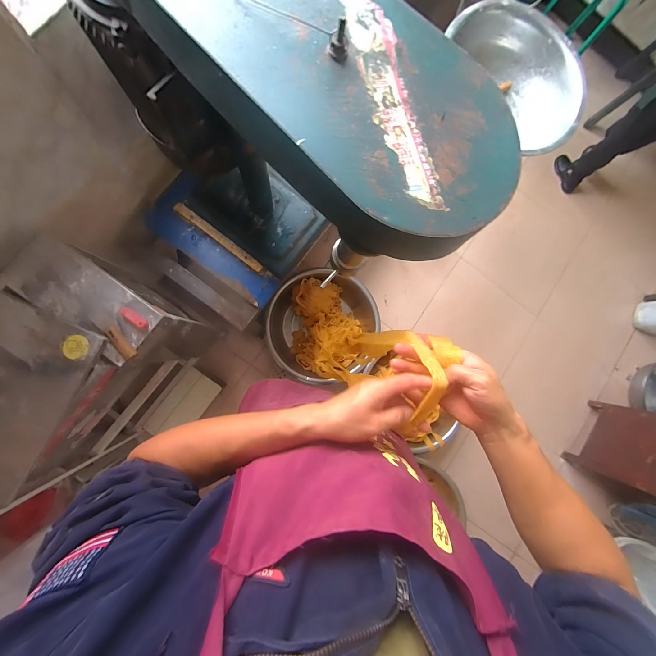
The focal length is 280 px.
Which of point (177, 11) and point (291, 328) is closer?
point (177, 11)

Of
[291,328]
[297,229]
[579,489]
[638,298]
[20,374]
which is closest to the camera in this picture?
[20,374]

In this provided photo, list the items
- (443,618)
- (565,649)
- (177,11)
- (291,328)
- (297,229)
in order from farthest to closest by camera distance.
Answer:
(291,328), (297,229), (177,11), (565,649), (443,618)

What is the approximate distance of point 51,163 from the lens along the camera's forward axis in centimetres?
66.5

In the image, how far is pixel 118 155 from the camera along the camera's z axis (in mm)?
778

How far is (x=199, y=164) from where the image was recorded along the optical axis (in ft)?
2.016

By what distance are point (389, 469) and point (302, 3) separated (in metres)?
0.545

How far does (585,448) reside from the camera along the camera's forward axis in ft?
5.189

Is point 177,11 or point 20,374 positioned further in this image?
point 20,374

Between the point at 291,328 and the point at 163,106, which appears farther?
the point at 291,328

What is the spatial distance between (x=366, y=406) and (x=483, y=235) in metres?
1.841

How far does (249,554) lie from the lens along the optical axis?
207 mm

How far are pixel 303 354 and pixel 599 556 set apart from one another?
117.4cm

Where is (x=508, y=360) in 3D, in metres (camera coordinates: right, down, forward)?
(1.091, 0.194, 1.686)

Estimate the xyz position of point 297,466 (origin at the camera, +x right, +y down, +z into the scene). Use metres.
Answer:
(-0.034, 0.153, 0.309)

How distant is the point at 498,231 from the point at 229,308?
5.568ft

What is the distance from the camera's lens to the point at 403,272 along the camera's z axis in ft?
5.142

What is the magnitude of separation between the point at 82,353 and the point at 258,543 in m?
0.662

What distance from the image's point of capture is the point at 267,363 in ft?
4.662

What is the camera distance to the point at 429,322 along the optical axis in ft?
5.321

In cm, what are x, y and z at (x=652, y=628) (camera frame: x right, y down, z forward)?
(29.3, 27.1, 25.2)

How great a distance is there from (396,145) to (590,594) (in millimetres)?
522

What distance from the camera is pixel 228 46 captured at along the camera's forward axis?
0.309 meters
